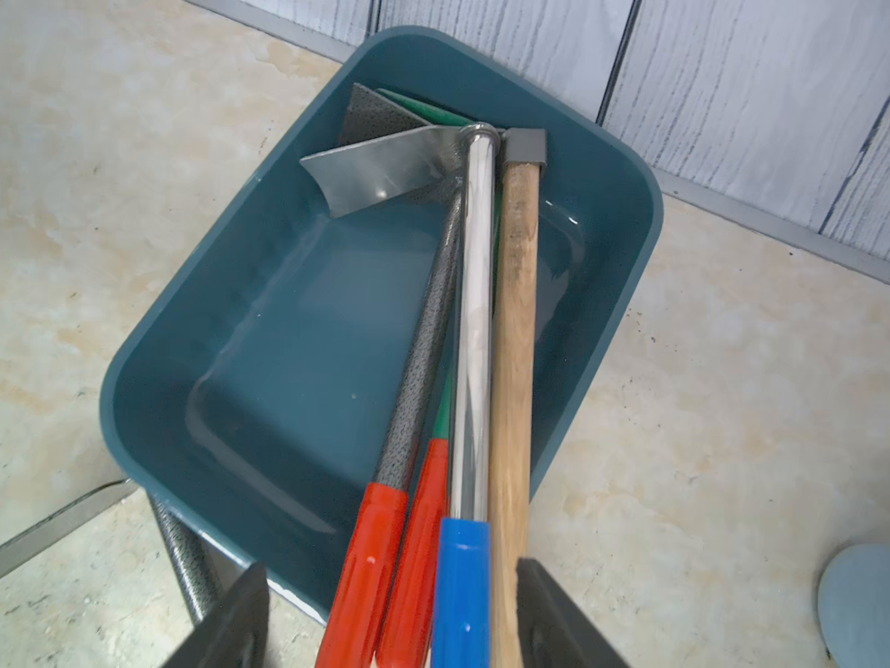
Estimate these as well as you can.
> Tell me the sideways offset of the speckled grey shaft at (428,344) relative to the end effector.
1.8 centimetres to the right
> how far ahead of the gripper tips is the speckled grey shaft at (428,344) along its axis
a) 5.5 centimetres
b) 14.8 centimetres
c) 24.3 centimetres
d) 9.0 centimetres
b)
